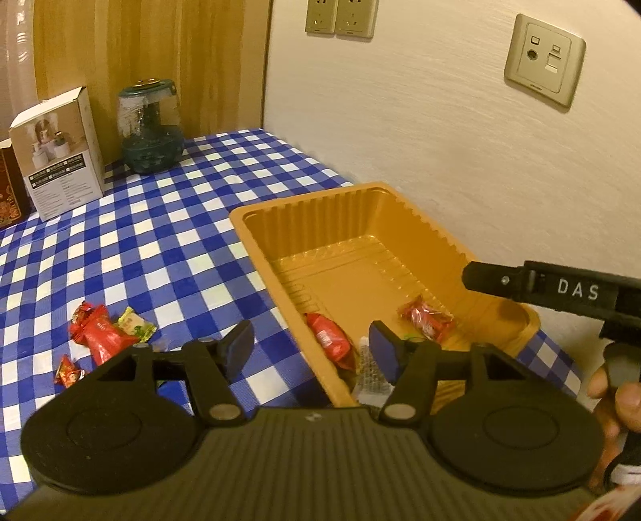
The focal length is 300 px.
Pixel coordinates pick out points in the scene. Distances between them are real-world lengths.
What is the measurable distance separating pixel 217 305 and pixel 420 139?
334 millimetres

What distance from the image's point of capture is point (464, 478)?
0.123ft

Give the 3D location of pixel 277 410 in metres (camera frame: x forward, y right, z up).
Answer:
(0.060, -0.008, -0.035)

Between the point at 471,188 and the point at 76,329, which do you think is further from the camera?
the point at 471,188

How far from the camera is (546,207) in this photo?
10.16 inches

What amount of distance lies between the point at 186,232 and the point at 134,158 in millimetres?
211

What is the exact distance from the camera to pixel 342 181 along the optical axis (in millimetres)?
507

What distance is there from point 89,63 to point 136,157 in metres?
0.232

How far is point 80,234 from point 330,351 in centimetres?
39.1

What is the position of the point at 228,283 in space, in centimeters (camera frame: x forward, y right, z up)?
(31.6, -9.1, -3.2)

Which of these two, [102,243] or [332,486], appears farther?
[102,243]

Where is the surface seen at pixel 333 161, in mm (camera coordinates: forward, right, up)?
(536, 40, 171)

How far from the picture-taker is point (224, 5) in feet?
1.435

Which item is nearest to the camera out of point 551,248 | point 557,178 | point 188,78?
point 557,178

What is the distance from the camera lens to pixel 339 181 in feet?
1.664

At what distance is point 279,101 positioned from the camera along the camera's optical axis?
60.8 centimetres

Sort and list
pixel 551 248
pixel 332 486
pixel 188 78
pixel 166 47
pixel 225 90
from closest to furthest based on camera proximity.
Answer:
pixel 332 486
pixel 551 248
pixel 166 47
pixel 188 78
pixel 225 90

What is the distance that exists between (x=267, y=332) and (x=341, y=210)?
17.5 centimetres

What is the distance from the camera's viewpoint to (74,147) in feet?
1.099

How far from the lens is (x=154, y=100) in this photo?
40.0 centimetres

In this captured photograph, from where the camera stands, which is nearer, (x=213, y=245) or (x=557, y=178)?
(x=557, y=178)

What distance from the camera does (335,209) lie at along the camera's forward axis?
36.1cm

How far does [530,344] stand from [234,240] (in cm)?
39.5
